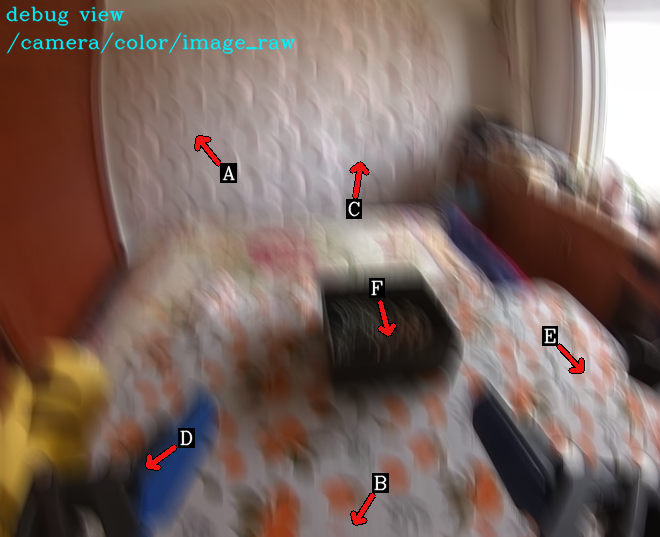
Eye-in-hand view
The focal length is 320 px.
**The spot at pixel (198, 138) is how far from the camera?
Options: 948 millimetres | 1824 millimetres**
1824 millimetres

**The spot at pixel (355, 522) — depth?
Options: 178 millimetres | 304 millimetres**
178 millimetres

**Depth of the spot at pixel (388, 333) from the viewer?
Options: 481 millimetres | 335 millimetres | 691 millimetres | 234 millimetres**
335 millimetres

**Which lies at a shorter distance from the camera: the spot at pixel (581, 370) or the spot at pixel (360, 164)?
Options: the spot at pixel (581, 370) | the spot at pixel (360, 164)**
the spot at pixel (581, 370)

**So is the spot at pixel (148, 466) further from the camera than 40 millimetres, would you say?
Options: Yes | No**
Yes

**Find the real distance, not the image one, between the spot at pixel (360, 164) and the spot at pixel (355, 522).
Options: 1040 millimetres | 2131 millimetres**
2131 millimetres

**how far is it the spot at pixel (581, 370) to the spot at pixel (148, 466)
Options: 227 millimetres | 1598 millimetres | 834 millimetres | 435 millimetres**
435 millimetres

